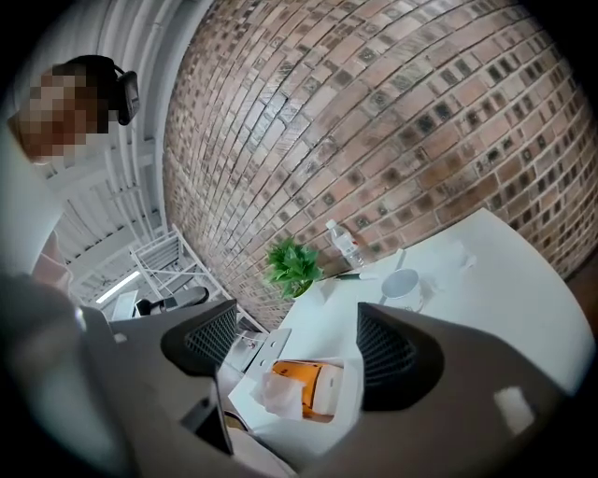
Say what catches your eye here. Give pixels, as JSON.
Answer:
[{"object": "container", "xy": [360, 392]}, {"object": "water bottle", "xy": [346, 246]}, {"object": "tissue", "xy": [277, 392]}]

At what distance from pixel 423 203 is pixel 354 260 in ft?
0.967

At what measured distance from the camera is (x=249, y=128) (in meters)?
0.454

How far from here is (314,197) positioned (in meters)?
0.485

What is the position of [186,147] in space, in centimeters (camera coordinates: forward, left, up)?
(69.1, 74.8, 59.6)

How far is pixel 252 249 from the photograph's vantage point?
80.0cm

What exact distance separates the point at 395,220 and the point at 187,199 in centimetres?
135.6

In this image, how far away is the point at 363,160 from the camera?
354mm

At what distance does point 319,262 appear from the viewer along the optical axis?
23.95 inches

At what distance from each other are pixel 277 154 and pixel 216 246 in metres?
0.887

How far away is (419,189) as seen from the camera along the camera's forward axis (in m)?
0.317

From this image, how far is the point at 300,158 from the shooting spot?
1.424ft

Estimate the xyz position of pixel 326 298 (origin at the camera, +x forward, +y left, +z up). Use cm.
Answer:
(48.5, -9.9, -22.1)

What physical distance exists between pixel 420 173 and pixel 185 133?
1.226 metres

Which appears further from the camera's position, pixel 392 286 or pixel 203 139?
pixel 203 139

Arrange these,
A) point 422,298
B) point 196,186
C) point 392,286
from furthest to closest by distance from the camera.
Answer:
1. point 196,186
2. point 392,286
3. point 422,298

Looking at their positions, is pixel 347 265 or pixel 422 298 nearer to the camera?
pixel 422 298

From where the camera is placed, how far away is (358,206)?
16.85 inches
